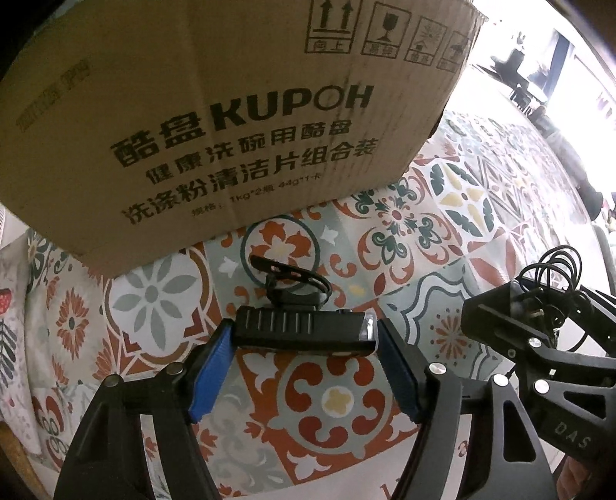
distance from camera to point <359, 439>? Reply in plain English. The camera sees point <359, 439> at a depth of 113 millimetres.
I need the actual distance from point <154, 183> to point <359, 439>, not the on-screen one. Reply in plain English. The straight-line distance between point <154, 183> and point <359, 439> is 173 millimetres.
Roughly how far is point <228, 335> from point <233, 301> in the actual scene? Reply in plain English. The distance from point <228, 335> to point <233, 301> is 34 millimetres.
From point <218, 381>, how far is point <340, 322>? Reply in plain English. Point <218, 381> and point <340, 322> sit about 63 millimetres from each other.
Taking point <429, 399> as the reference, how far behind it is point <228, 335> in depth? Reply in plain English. Point <228, 335> sits deeper in the scene than point <429, 399>, by 43 millimetres.
